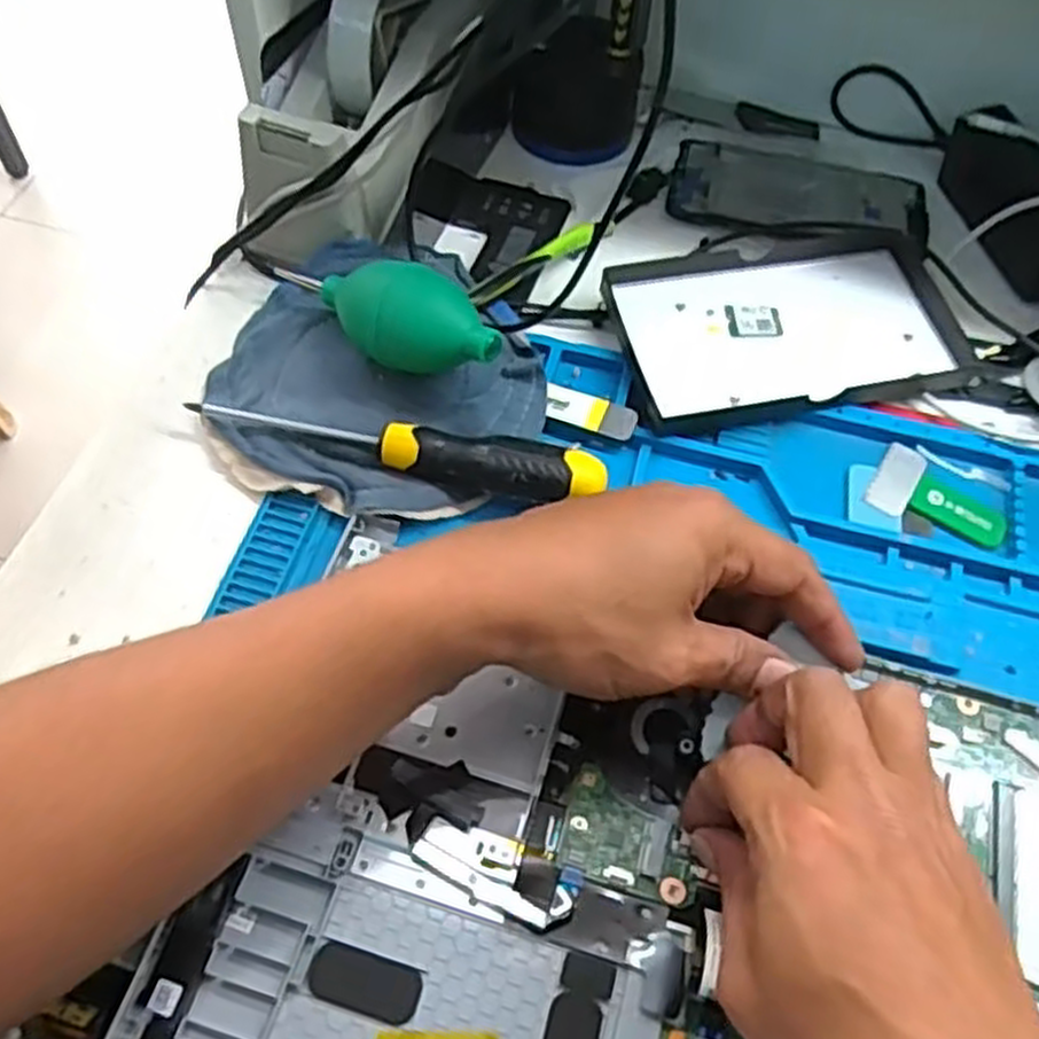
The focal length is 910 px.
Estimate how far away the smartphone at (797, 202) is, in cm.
56.0
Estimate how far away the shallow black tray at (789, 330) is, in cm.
49.3
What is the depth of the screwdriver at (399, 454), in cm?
42.6
